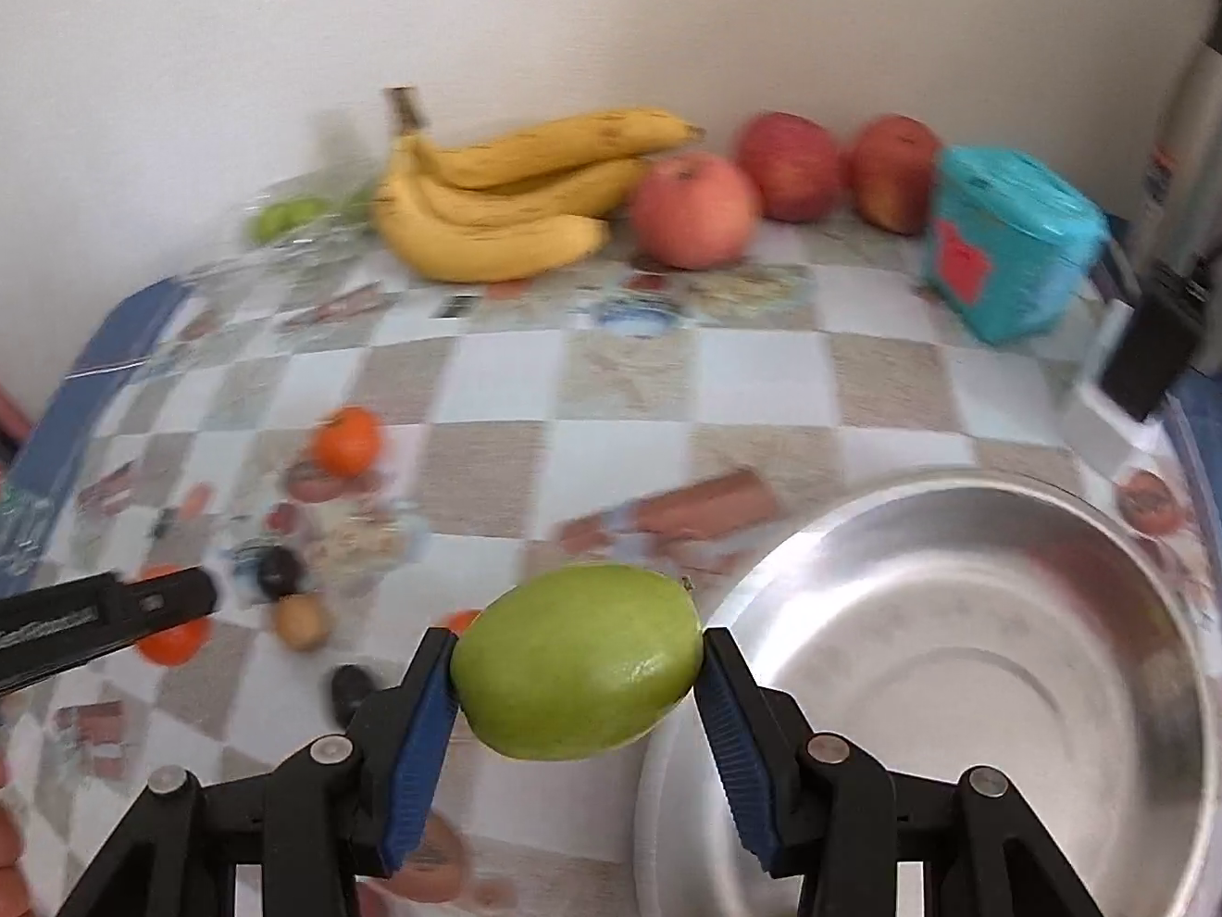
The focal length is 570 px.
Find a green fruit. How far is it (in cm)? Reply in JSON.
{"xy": [582, 655], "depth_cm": 9.9}
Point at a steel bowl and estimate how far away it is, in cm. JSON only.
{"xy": [953, 621], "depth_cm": 17.5}
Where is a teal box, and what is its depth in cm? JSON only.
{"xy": [1015, 242], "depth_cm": 18.1}
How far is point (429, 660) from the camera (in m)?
0.10
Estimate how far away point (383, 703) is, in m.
0.09
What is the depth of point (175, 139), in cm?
38.9
